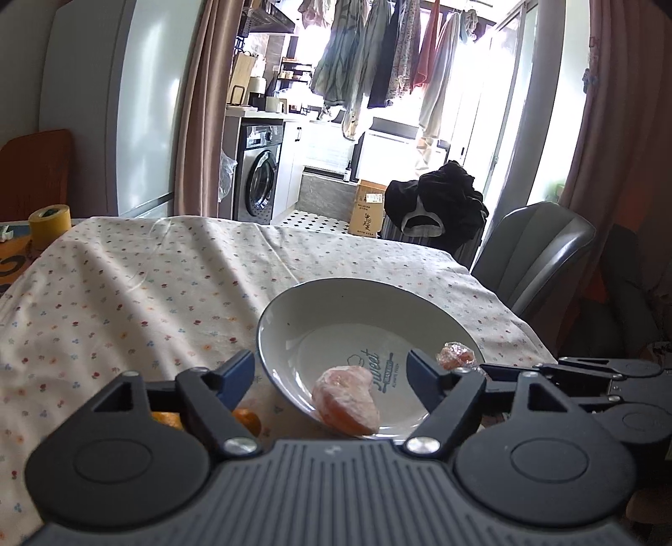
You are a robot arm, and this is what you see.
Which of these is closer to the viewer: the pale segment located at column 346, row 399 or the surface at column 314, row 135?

Going with the pale segment located at column 346, row 399.

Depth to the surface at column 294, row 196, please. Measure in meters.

It's about 2.70 meters away.

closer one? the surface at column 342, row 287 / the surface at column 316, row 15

It's the surface at column 342, row 287.

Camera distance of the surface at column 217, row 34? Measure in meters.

Roughly 0.88 meters.

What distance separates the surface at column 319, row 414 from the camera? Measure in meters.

The surface at column 319, row 414 sits about 0.19 meters away.

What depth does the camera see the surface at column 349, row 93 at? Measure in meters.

It's roughly 1.81 meters from the lens.

